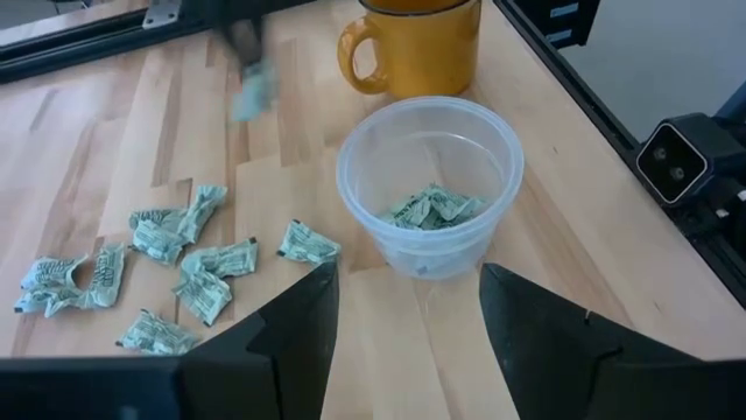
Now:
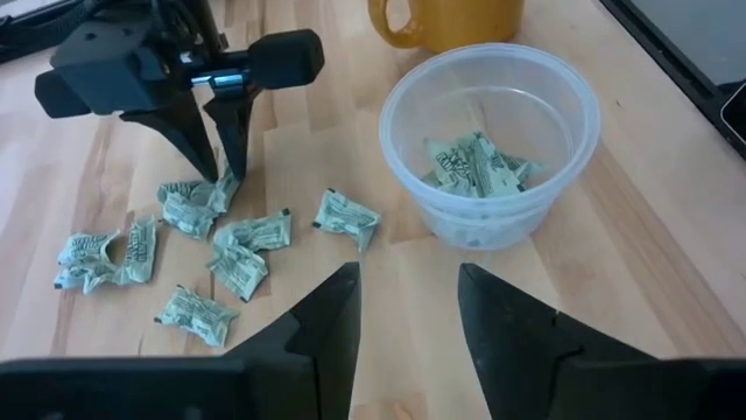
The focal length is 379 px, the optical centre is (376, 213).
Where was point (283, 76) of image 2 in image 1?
moved
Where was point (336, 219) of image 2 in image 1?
[299, 249]
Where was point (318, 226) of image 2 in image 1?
[283, 255]
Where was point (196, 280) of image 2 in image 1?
[161, 305]
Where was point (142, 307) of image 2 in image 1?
[104, 331]
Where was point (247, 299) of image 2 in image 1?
[210, 323]
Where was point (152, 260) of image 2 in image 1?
[118, 285]
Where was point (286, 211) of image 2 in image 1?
[253, 240]
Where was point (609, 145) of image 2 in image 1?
[547, 188]
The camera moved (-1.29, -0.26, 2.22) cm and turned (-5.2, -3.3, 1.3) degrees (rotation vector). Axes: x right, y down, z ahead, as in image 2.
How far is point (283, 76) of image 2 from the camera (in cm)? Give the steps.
In image 1: it moved, so can't triangulate
Depth by eye ≈ 23.6 cm
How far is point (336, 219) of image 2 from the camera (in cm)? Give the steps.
In image 1: (299, 249)
Lens distortion: small
Corrected for the turn = (299, 249) rotated by (5.2, 3.3, -1.3) degrees = (322, 216)
Disparity in x = 322 - 336 = -14 px
Pixels from centre = 322 - 376 = -54 px
Depth = (focal length · move right - pixels from centre · move ahead) / disparity = (379 · (-1.29) - (-54) · 2.22) / (-14) = (-488.91 - (-119.88)) / (-14) = -369.03 / (-14) = 26.4 cm
